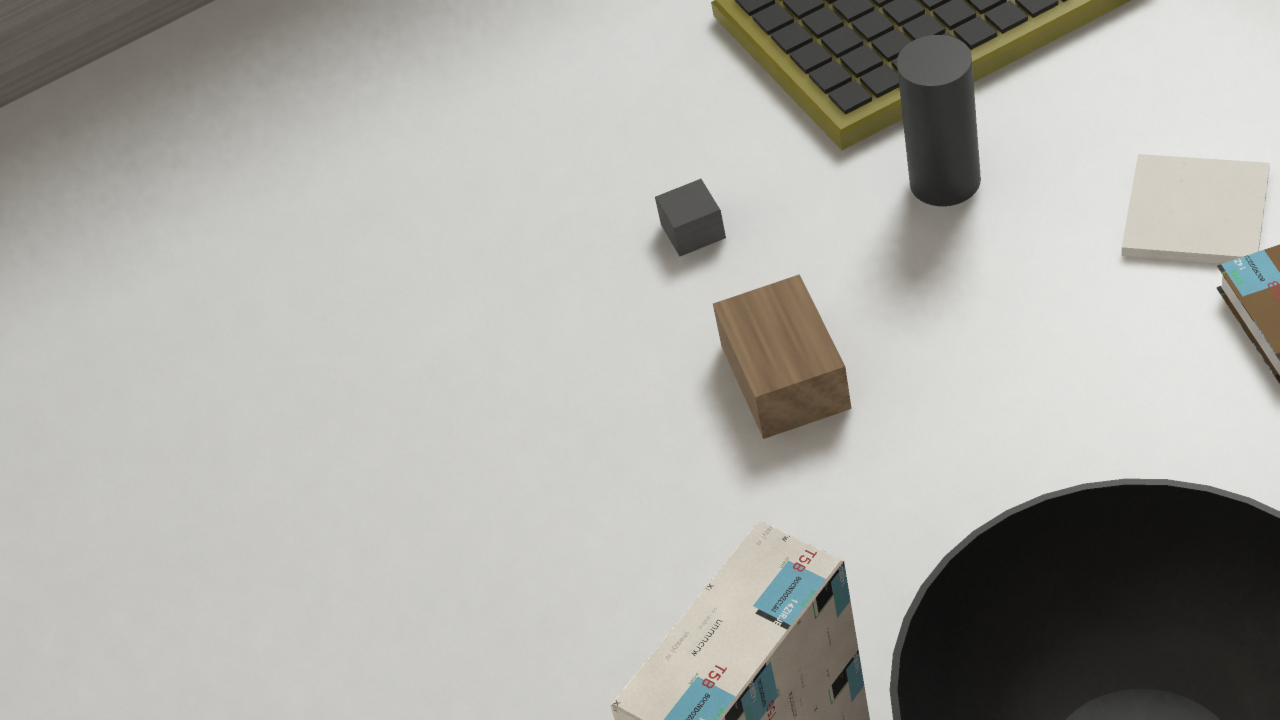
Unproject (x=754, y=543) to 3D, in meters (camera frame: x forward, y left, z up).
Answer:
(0.864, -0.041, -0.066)

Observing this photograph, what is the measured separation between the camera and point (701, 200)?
1.177 m

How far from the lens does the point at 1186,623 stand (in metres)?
0.979

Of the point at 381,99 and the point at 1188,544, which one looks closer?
the point at 1188,544

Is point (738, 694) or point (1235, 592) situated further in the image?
point (1235, 592)

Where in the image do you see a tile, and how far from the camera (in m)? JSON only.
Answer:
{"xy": [1195, 209], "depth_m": 1.141}

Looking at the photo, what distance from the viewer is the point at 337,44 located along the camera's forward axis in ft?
4.364

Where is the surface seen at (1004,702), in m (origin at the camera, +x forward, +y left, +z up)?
(0.973, -0.148, -0.139)

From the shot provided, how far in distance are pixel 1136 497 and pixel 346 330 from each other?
415mm

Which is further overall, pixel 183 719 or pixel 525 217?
pixel 525 217

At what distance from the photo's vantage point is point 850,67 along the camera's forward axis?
122.7cm

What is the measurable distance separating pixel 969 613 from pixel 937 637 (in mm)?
21

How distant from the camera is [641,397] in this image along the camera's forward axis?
112.8 centimetres

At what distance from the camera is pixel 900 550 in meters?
1.047

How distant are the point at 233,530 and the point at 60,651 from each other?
3.74 inches

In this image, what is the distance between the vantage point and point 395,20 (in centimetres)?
133.6

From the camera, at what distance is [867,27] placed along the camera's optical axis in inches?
49.00

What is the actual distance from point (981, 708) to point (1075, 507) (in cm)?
8.9
